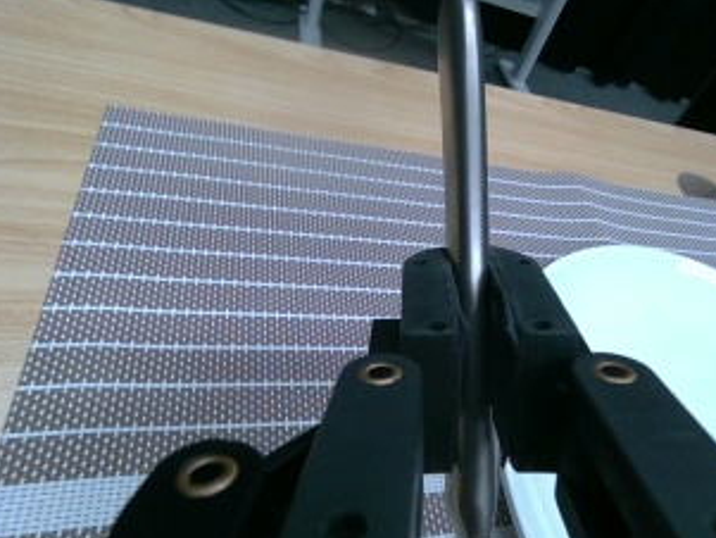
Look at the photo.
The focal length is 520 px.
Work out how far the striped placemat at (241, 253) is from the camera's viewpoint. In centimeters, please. Approx. 19.0 centimeters.
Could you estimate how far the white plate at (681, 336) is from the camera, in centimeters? Approx. 21.2 centimeters.
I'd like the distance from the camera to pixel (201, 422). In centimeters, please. Approx. 14.8 centimeters.
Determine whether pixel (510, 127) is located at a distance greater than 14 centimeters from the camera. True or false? True.
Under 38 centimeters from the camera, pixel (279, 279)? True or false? True.
